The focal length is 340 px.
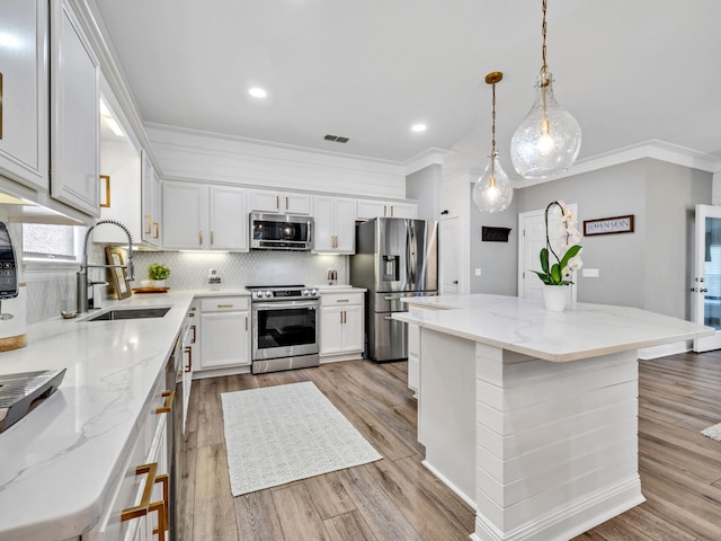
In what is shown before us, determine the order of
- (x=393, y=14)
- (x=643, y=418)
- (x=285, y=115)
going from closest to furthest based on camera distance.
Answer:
(x=393, y=14), (x=643, y=418), (x=285, y=115)

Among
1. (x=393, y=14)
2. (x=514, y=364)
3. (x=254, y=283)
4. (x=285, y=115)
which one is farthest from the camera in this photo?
(x=254, y=283)

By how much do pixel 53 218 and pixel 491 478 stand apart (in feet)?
6.92

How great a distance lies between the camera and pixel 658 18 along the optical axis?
2141mm

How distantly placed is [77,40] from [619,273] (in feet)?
18.6

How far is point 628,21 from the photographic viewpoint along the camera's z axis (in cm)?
217

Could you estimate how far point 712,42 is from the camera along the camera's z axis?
2379mm

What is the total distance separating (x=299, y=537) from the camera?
5.08ft

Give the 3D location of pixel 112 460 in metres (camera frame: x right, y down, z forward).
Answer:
(-0.39, 0.30, 0.53)

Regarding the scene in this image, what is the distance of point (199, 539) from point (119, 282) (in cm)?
222

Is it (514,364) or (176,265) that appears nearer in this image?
(514,364)

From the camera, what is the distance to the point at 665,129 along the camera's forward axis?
386 cm

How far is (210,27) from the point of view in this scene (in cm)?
227

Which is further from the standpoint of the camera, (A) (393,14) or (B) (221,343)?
(B) (221,343)

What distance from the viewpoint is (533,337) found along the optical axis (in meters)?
1.38

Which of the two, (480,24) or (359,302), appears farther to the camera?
(359,302)

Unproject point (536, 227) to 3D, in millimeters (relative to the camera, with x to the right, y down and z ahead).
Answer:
(2969, -730, 5715)

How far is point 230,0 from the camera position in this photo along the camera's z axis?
6.70 ft

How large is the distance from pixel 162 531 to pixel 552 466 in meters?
1.56

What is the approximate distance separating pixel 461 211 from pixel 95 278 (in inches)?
195

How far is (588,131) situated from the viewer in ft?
12.9

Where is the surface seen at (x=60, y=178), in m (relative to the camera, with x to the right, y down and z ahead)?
(-1.00, -0.31, 1.13)

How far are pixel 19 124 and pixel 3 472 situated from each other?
0.90 meters
